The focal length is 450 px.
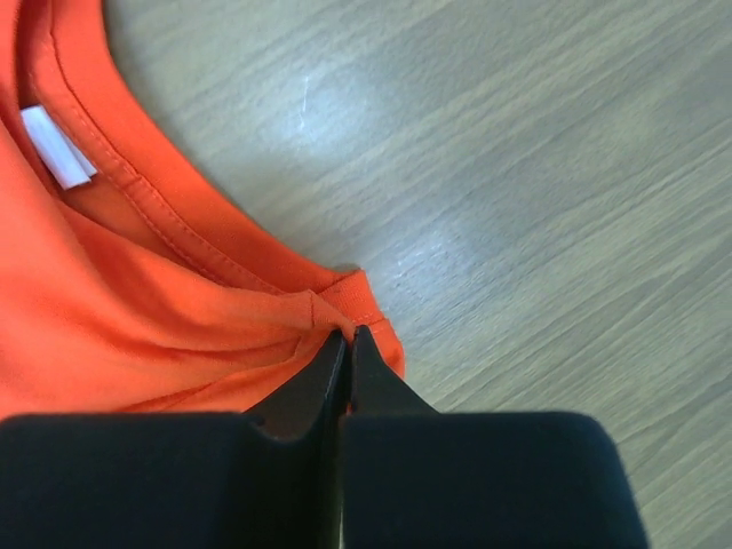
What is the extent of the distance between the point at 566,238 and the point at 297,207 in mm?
119

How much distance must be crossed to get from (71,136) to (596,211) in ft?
0.693

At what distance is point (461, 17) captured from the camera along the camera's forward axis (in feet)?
0.565

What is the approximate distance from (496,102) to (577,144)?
0.041 m

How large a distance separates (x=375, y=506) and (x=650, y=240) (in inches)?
8.79

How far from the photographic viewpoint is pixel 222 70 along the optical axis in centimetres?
16.1

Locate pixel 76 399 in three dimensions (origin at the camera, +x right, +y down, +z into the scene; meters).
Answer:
(-0.109, 0.046, 0.165)

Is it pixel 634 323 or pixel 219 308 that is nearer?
pixel 219 308

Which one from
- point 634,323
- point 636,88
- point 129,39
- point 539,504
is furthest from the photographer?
point 634,323

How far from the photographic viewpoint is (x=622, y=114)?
0.192m

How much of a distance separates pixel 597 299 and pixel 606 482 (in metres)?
0.200

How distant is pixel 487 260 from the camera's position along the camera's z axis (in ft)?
0.640

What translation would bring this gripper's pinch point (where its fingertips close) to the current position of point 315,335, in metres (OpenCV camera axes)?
(-0.014, 0.002, 0.019)

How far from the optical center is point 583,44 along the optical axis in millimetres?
183

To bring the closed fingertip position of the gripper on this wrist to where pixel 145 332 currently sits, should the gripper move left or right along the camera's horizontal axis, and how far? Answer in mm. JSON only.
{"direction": "left", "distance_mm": 74}

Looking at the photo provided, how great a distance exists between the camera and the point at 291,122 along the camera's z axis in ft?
0.555

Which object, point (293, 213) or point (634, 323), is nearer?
point (293, 213)

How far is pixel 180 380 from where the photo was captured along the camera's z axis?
168 millimetres

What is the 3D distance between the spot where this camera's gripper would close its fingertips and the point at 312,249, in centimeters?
4.7

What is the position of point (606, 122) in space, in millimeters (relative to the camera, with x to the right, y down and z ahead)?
(102, -66, 192)

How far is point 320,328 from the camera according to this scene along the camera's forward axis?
16.3cm

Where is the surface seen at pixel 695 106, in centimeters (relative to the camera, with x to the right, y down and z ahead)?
(14.6, -7.6, 19.8)

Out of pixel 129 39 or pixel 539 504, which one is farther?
pixel 129 39

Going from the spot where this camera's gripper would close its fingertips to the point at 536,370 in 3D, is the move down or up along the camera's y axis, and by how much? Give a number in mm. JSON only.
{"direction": "down", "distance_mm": 24}

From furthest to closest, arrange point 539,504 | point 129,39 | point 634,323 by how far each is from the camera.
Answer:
point 634,323 → point 129,39 → point 539,504

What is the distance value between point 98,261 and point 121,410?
0.058 m

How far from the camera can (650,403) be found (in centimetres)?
22.8
